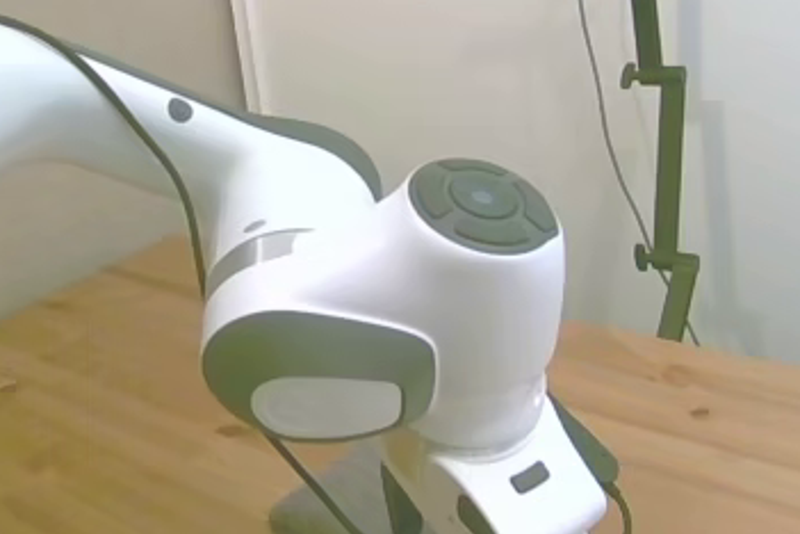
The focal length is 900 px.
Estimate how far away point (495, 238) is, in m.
0.386
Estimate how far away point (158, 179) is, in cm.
49.0
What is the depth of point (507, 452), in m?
0.457
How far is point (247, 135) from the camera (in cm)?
49.1
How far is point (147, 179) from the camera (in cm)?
48.9
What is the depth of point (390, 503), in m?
0.618
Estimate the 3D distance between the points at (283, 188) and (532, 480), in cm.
19.3
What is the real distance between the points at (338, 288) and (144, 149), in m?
0.137
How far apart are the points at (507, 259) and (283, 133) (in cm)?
15.9
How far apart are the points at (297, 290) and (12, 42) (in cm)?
17.2
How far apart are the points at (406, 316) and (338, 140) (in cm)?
13.4
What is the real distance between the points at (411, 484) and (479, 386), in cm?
16.3
